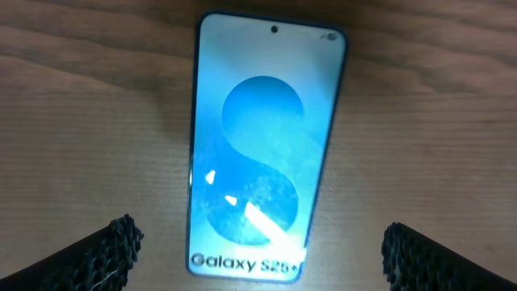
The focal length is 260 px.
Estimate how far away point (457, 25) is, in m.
0.136
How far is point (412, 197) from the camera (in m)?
0.166
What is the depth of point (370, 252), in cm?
17.7
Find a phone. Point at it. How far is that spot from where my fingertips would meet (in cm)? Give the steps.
Where the fingertips would meet: at (257, 238), depth ≈ 9.5 cm
Phone: at (270, 61), depth ≈ 13.0 cm
Ahead = object depth − fingertip depth = 13.0 − 9.5 = 3.5 cm
Right of the fingertips ≈ 0.6 cm
Down from the fingertips ≈ -7.6 cm
Distance = √(ahead² + right² + down²) = √(3.5² + 0.6² + (-7.6)²) = 8.4 cm
